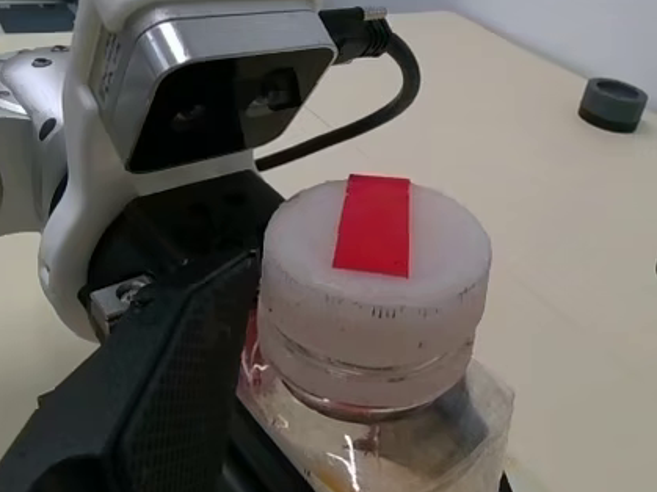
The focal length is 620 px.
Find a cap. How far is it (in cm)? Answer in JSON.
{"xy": [355, 337], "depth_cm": 9.9}
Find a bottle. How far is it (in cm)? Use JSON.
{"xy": [362, 379], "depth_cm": 10.4}
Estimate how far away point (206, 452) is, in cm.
7.6
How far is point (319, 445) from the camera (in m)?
0.111
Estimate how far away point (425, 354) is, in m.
0.102
